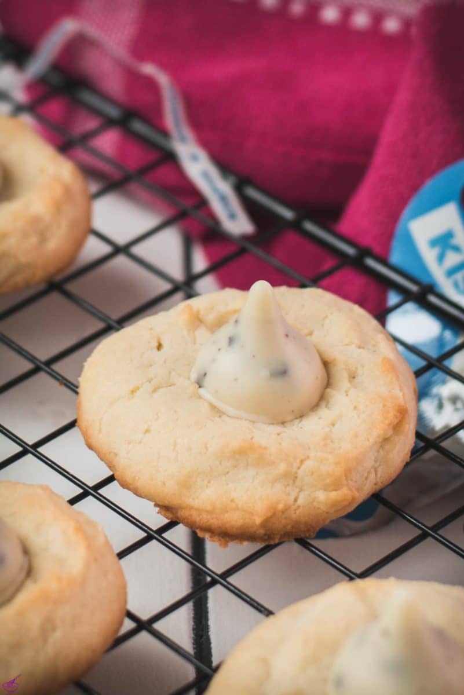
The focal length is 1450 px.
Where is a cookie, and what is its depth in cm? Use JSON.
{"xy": [247, 451], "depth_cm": 23.1}
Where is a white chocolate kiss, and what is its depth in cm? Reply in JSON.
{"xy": [260, 365], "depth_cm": 23.9}
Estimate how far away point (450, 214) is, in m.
0.285
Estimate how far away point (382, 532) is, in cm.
25.7
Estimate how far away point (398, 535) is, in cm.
25.7
